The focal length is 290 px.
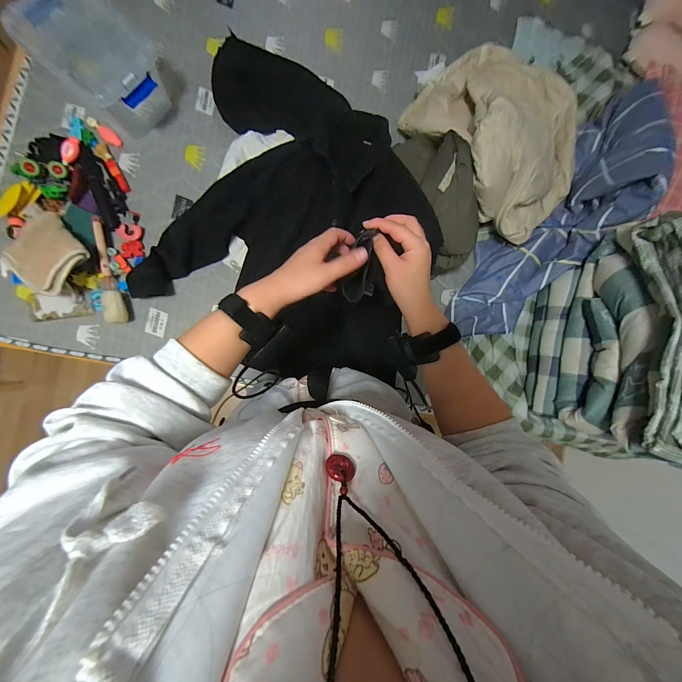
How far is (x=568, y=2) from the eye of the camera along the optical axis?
2.901ft

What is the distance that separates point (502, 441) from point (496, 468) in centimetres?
4.1

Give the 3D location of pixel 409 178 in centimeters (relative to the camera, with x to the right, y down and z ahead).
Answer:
(14.9, -35.4, 64.1)

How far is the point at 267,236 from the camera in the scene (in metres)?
0.759

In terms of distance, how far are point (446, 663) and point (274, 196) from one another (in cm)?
81.4

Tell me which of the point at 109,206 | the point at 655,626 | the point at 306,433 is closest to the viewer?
the point at 655,626

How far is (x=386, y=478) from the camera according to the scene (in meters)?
0.195

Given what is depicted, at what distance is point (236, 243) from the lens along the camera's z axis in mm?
789

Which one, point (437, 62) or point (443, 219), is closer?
point (443, 219)

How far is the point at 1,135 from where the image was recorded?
731 mm

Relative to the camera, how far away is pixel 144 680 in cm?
9.9

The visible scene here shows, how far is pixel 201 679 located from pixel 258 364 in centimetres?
69.0

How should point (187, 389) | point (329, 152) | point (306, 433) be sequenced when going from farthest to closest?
point (329, 152) → point (187, 389) → point (306, 433)

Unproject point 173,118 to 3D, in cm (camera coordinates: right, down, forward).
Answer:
(-45.7, -60.9, 80.2)

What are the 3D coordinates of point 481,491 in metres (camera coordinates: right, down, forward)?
(0.093, 0.099, 0.194)

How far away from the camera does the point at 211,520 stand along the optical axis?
14.6 centimetres

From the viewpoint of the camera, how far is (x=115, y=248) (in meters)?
0.767

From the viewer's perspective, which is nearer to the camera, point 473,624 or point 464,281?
point 473,624

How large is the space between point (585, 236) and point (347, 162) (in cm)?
65.7

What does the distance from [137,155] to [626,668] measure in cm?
112.0

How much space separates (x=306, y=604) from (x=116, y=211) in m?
0.955

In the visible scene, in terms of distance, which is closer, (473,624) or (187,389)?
(473,624)

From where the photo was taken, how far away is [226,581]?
0.127 m
